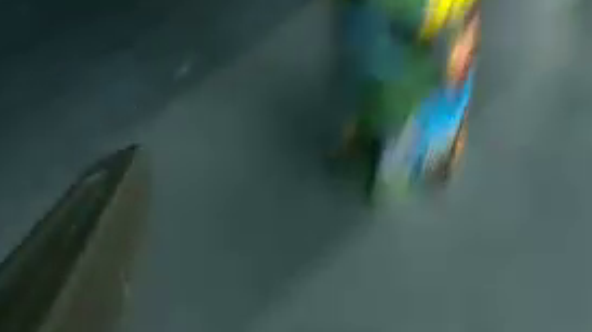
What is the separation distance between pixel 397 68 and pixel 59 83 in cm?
18.2

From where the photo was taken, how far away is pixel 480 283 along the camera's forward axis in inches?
13.14

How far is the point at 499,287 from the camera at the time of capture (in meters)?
0.330

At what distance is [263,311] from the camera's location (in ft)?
1.120

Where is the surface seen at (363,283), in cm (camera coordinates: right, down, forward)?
(3.3, 5.8, 34.4)

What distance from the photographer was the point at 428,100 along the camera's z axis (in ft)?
1.056

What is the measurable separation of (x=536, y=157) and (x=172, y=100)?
0.720 feet

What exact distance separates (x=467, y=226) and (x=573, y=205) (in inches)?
2.26

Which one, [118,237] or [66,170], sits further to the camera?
[66,170]

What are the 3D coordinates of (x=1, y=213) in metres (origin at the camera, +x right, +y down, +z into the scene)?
(-0.155, 0.026, 0.395)

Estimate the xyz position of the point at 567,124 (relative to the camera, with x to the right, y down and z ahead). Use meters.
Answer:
(0.155, -0.023, 0.394)

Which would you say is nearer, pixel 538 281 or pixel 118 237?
pixel 118 237

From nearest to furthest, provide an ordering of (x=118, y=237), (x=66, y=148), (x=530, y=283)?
(x=118, y=237) < (x=530, y=283) < (x=66, y=148)

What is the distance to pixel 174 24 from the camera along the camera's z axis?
1.382ft

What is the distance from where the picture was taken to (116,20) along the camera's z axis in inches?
15.42

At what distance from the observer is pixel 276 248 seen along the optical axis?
0.365 meters

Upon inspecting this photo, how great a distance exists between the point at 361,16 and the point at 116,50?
0.526 ft

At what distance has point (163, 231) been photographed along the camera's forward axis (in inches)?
15.05

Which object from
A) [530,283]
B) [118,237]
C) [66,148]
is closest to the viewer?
[118,237]

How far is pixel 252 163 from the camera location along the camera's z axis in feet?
1.333

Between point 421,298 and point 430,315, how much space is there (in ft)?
0.034

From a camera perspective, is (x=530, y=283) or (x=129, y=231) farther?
(x=530, y=283)
